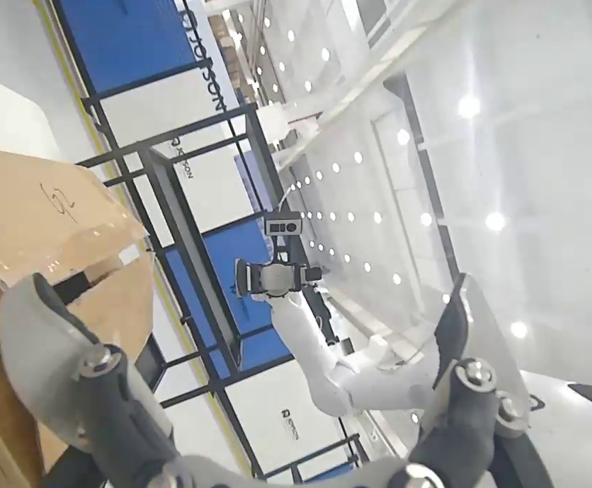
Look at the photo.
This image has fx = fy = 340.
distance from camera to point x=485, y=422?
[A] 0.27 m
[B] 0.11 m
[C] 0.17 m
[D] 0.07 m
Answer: D
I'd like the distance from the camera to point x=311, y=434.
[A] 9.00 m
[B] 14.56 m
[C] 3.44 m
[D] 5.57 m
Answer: C
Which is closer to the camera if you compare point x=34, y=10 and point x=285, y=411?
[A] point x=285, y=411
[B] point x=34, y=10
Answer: B
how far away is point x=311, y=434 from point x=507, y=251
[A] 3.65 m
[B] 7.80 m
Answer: A
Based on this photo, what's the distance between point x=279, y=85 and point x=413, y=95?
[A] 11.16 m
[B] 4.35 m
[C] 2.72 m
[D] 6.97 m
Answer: C
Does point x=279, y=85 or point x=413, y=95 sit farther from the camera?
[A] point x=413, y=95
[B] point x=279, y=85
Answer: B
